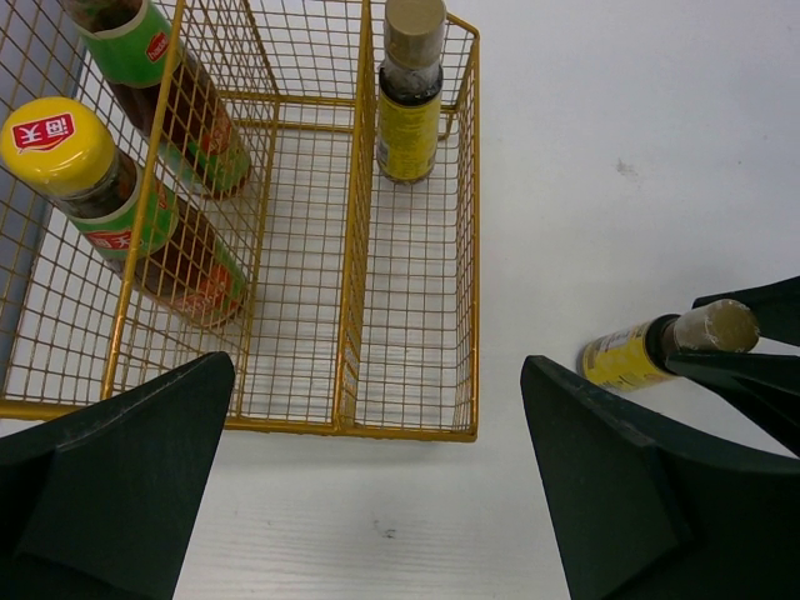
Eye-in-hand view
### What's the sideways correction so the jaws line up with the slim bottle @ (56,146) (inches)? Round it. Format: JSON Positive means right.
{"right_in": -4}

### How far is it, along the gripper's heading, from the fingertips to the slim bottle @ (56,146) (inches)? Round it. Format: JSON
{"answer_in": 2}

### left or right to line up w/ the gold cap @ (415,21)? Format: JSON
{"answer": "right"}

